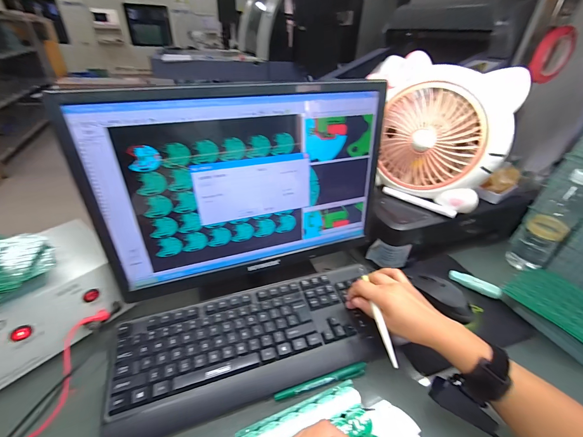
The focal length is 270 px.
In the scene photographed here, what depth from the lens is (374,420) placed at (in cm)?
26.5

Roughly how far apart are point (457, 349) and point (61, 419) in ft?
1.639

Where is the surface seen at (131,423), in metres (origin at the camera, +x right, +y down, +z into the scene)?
(-0.194, 0.249, 0.326)

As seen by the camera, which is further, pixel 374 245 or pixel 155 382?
pixel 374 245

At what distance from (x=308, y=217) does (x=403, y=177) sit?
24.1 cm

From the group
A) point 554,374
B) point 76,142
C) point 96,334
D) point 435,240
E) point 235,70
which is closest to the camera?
point 76,142

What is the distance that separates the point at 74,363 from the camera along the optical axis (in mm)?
368

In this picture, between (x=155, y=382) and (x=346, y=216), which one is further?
(x=346, y=216)

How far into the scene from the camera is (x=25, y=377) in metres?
0.368

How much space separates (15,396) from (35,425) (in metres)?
0.067

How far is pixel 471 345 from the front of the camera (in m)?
0.333

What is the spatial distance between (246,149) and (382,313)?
0.986 ft

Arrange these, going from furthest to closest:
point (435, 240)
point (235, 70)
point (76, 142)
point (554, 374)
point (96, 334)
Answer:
point (235, 70)
point (435, 240)
point (554, 374)
point (96, 334)
point (76, 142)

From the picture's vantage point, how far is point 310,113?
0.386 meters

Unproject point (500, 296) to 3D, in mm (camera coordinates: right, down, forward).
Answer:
(385, 144, 495)

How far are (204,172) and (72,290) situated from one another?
0.813ft

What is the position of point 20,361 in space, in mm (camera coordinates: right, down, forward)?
(-357, 188, 354)

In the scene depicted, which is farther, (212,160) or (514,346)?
(514,346)

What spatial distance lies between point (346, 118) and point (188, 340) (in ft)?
1.336

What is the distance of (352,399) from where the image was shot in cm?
27.7

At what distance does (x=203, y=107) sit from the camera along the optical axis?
334mm

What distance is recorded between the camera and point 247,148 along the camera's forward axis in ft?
1.243

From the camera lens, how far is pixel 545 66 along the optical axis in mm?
672
